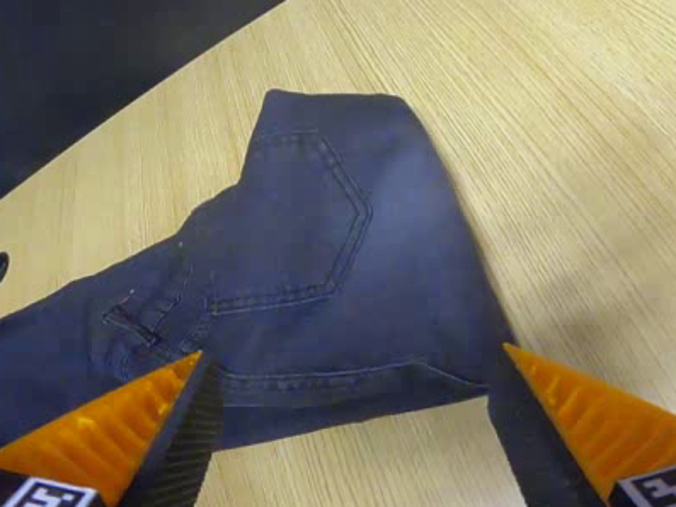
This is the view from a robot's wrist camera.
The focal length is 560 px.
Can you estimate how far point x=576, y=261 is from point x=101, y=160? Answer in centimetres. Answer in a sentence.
Point x=101, y=160 and point x=576, y=261 are 53.2 centimetres apart.

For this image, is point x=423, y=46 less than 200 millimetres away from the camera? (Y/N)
N

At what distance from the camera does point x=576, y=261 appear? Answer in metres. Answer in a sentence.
Seen from the camera, point x=576, y=261 lies at a depth of 0.295 metres.

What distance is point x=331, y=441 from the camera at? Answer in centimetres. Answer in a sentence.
Relative to the camera, point x=331, y=441 sits at a depth of 32.9 centimetres.

